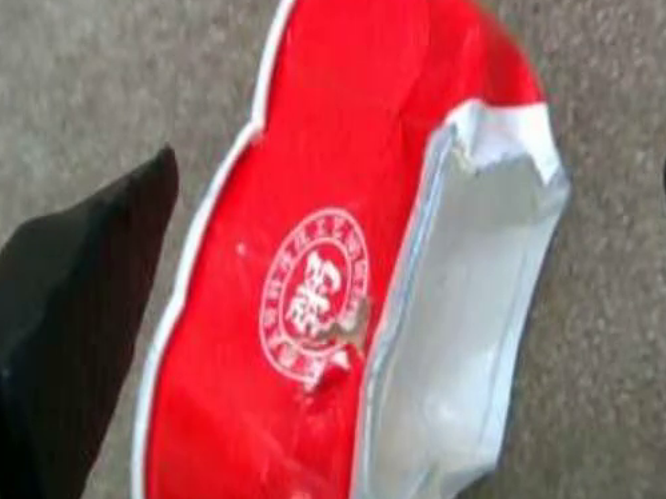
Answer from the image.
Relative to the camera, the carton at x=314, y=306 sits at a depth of 16.8 centimetres.
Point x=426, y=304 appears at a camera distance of 16.1 centimetres.
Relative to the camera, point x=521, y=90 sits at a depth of 16.1 centimetres.
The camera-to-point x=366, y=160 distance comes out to 16.4 centimetres.
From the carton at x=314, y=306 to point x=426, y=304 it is 2.9 centimetres.
